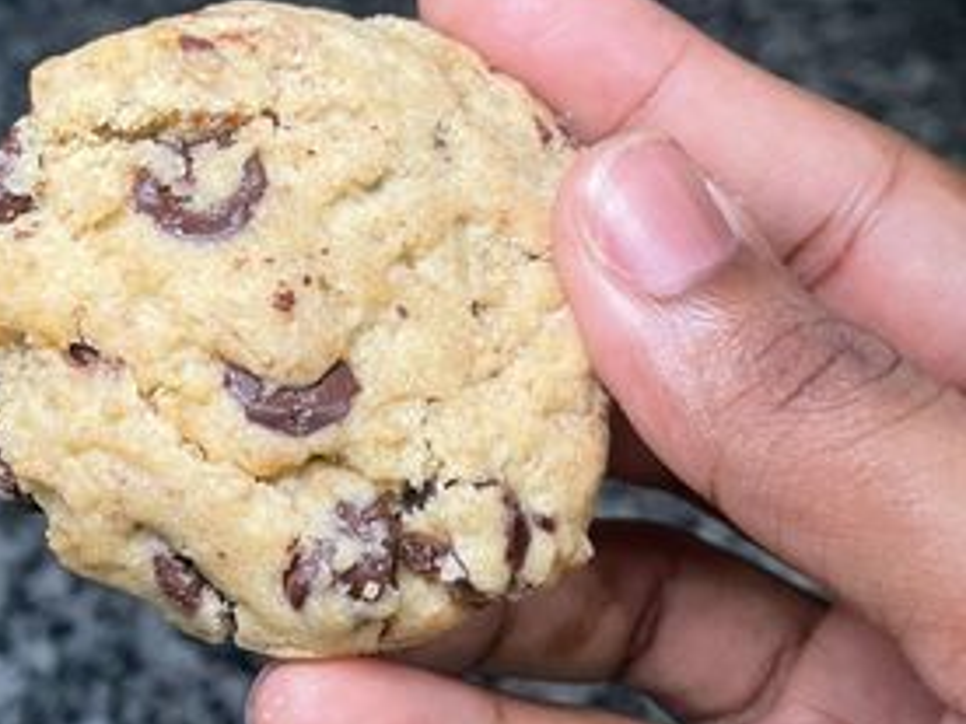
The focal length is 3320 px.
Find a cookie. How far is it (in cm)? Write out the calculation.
Position in the image: (278, 330)
Endpoints: (33, 78), (530, 582)
Size in the image = sqrt((530 - 33)^2 + (582 - 78)^2) = 708 px
Actual size: about 6.2 cm
Distance = focal length * actual size / size in the image = 3320 * 6.2 / 708 = 29.1 cm
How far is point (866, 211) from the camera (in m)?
0.357
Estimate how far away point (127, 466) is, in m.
0.287
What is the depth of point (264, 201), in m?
0.289
